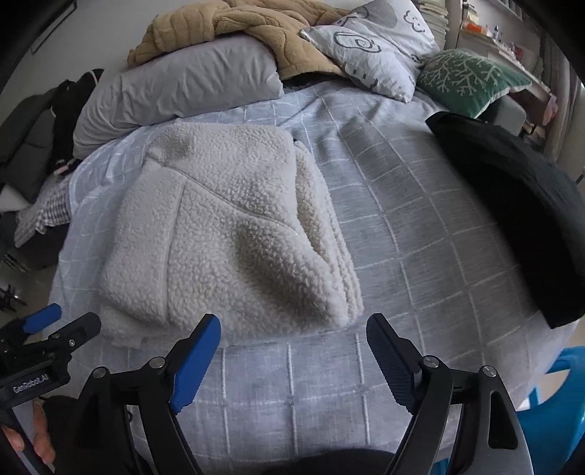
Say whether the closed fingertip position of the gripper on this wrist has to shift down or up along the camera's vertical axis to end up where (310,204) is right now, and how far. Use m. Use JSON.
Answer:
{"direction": "up", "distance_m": 0.087}

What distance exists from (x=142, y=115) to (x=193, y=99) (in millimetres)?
188

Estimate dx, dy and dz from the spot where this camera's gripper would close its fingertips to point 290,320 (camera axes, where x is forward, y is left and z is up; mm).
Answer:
(20, 3, -7)

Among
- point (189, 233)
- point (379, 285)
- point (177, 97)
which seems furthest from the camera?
point (177, 97)

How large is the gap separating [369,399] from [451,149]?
0.385 metres

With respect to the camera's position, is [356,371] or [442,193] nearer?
[356,371]

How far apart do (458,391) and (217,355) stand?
224mm

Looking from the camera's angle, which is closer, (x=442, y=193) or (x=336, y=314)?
(x=336, y=314)

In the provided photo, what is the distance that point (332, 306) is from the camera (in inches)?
5.30

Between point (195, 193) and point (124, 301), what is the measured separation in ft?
0.417

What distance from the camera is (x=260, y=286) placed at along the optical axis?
0.518ft

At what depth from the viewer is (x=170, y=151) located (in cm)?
27.0

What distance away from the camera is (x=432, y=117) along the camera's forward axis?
30.6 centimetres

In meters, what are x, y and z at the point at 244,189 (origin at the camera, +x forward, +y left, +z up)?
(0.205, 0.047, 0.063)

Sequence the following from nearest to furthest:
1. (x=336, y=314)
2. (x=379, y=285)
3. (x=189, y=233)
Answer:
1. (x=336, y=314)
2. (x=189, y=233)
3. (x=379, y=285)

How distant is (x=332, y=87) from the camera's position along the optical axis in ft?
1.752

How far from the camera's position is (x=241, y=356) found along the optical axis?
0.707 ft

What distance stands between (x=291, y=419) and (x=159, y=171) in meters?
0.334

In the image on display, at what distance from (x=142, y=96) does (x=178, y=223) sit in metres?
0.588

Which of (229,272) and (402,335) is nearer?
(229,272)

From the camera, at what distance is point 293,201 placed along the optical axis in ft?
0.655

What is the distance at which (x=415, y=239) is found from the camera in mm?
253

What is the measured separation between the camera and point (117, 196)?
397 mm

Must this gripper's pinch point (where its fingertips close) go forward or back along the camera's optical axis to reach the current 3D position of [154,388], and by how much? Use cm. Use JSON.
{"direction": "back", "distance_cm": 7.2}

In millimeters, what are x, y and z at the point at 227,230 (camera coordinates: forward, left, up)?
(183, 56, 22)

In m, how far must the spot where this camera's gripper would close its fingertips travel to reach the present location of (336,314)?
0.026

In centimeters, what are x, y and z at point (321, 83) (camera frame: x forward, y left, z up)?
(55.2, -8.8, 54.2)
